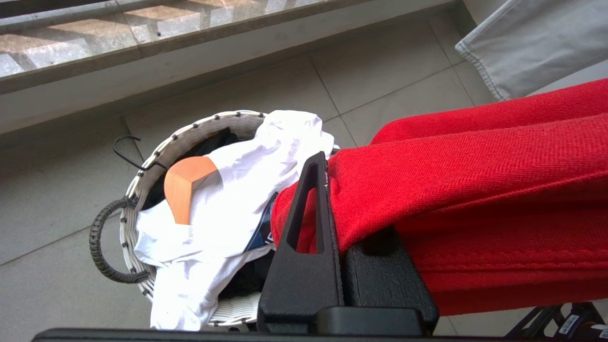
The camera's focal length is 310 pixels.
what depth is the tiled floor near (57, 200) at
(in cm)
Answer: ~67.5 centimeters
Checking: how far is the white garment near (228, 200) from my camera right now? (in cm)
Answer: ~52.2 centimeters
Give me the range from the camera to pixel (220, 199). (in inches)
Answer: ~20.4 inches
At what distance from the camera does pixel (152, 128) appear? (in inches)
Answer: ~30.8 inches
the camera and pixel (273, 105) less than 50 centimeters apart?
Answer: No
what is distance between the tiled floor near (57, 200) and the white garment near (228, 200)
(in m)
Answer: ~0.443 meters
